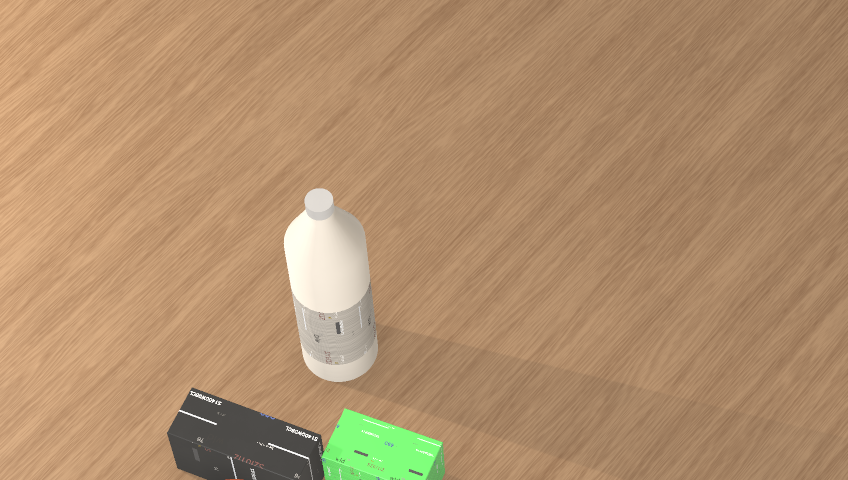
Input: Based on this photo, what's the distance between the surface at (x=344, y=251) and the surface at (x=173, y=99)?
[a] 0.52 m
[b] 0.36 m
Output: a
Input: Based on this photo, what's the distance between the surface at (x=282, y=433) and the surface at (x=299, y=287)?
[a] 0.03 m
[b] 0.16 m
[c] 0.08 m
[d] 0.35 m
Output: b
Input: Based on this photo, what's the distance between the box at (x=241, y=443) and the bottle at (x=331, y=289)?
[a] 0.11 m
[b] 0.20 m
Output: b
